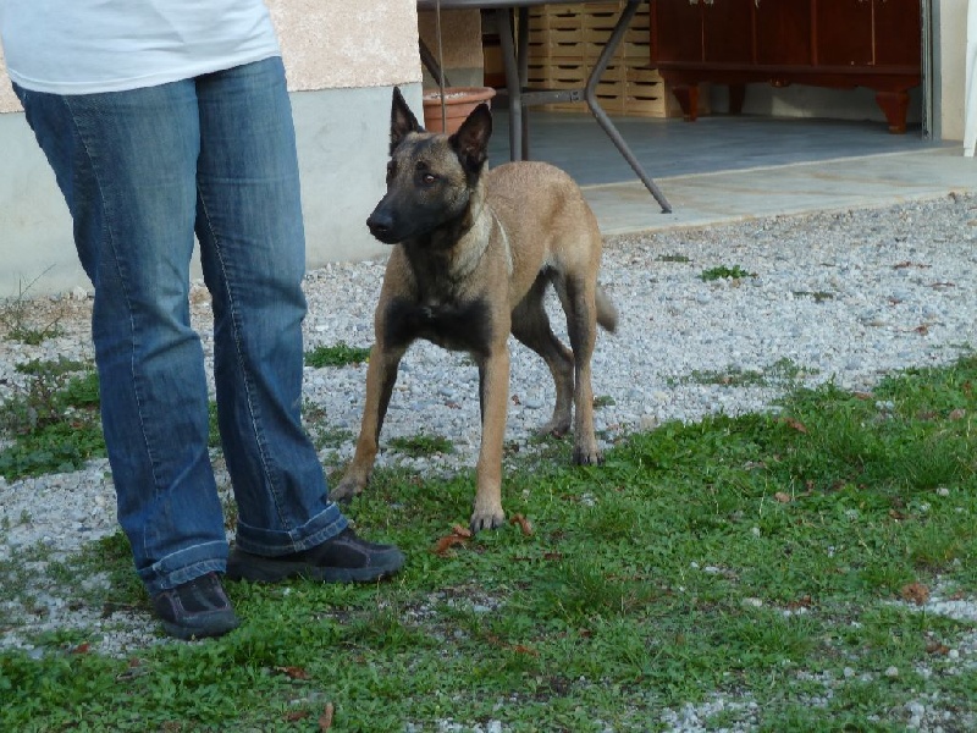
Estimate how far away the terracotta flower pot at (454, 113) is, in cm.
746.9
